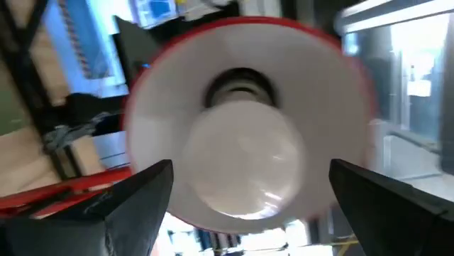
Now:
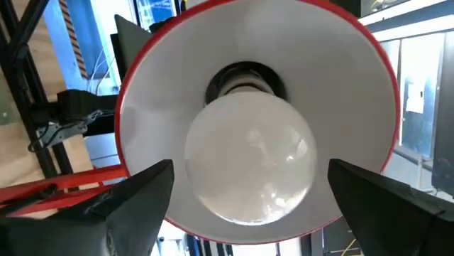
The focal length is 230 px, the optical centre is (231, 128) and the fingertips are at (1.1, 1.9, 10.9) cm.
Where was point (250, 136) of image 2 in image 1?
[241, 141]
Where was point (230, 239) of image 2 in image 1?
[232, 230]
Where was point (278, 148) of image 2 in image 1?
[268, 151]
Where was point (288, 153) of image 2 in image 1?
[277, 154]
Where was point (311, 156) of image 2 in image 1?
[299, 157]
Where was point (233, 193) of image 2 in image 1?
[227, 188]
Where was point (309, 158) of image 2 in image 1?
[298, 158]
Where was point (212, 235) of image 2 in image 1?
[215, 227]
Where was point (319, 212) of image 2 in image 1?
[315, 202]
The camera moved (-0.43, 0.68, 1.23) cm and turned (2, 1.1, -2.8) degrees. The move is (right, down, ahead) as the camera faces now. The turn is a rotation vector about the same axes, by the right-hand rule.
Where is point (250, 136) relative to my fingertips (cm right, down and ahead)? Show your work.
Match in image 1: (241, 141)
Lens distortion: small, but the shift is too small to rely on once the turn is undone
Depth ≈ 10.2 cm
Right of the camera = (x - centre x) × depth / focal length = (250 - 231) × 10.2 / 230 = 0.8 cm
Down from the camera = (y - centre y) × depth / focal length = (136 - 128) × 10.2 / 230 = 0.4 cm
Offset = (right, down, depth) - fingertips = (0.8, 0.4, 10.2) - (1.1, 1.9, 10.9) = (-0.3, -1.5, -0.7) cm
Between the fingers? maybe
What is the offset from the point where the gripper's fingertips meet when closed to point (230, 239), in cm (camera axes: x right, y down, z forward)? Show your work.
Match in image 1: (232, 230)
Lens distortion: small
Without the rotation = (232, 230) rotated by (-2, -1.1, 2.8) degrees = (222, 240)
Parallax in x = 222 - 230 = -8 px, too small to triangulate
Depth ≈ 16.6 cm
Right of the camera = (x - centre x) × depth / focal length = (230 - 231) × 16.6 / 230 = -0.1 cm
Down from the camera = (y - centre y) × depth / focal length = (239 - 128) × 16.6 / 230 = 8.0 cm
Offset = (right, down, depth) - fingertips = (-0.1, 8.0, 16.6) - (1.1, 1.9, 10.9) = (-1.2, 6.1, 5.7) cm
Between the fingers? no
